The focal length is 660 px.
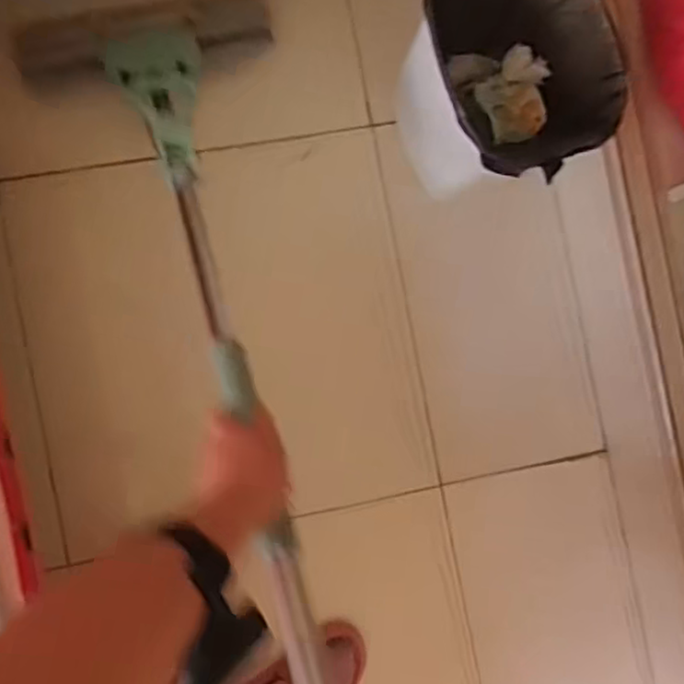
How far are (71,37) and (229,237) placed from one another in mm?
371

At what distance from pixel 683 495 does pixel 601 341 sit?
25.4 cm

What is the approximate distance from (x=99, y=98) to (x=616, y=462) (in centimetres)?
96.7

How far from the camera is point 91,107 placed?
993 millimetres

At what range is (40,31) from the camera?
95.0cm

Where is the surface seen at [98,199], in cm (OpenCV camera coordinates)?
(-38.4, -22.4, 103.5)

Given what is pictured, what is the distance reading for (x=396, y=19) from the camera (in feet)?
3.427

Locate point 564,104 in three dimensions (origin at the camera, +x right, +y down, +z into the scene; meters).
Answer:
(0.295, -0.315, 0.917)

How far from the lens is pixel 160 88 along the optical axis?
91.3 centimetres

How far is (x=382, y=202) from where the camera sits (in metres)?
1.104

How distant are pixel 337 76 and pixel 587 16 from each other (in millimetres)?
377

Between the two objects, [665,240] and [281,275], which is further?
[281,275]

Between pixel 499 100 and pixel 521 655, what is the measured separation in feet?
3.208

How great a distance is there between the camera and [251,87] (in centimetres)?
105.3

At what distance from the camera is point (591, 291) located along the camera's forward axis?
106.8 centimetres

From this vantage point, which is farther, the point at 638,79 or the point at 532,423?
the point at 532,423

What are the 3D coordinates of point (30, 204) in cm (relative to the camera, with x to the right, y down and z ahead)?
(-47.5, -20.9, 99.6)

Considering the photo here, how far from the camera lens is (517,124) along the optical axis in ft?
3.103

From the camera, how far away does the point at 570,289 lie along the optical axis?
1088mm

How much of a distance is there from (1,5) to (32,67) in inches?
3.51

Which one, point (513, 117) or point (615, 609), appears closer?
point (513, 117)
